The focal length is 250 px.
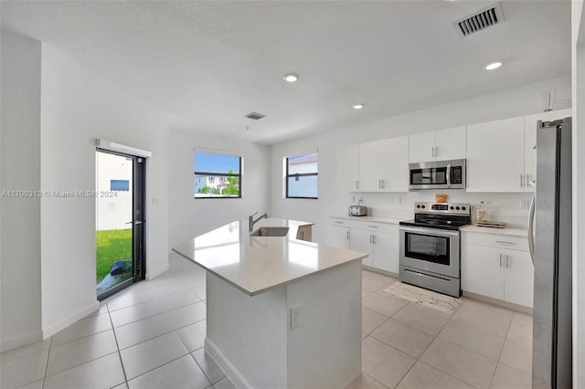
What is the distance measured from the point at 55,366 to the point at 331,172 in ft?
15.5

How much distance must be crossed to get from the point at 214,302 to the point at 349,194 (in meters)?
3.59

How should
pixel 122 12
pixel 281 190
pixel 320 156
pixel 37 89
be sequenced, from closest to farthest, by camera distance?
pixel 122 12 < pixel 37 89 < pixel 320 156 < pixel 281 190

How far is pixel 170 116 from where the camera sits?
14.1 feet

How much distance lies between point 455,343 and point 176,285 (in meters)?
3.42

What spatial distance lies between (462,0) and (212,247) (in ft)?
8.55

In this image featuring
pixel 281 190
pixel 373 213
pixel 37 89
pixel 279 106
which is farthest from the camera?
pixel 281 190

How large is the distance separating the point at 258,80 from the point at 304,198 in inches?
137

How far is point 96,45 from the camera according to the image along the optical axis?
2240 mm

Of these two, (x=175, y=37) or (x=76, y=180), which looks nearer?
(x=175, y=37)

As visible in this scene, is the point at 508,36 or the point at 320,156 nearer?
the point at 508,36

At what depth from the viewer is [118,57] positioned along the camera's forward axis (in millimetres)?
2418

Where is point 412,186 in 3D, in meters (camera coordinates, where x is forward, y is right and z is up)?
(3.80, 1.86, 0.12)

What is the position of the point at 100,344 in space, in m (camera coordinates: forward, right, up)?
(2.21, -1.72, -1.35)

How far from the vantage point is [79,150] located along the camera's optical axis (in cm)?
263

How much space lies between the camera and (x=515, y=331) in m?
2.41

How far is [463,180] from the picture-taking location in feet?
10.8

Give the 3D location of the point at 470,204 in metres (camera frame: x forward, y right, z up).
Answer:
(3.50, 2.53, -0.14)

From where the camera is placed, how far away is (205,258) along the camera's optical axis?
1.71 meters

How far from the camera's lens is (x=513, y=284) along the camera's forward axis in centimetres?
279

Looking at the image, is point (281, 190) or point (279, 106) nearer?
point (279, 106)

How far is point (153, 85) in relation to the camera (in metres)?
3.04

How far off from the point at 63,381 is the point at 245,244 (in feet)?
5.23
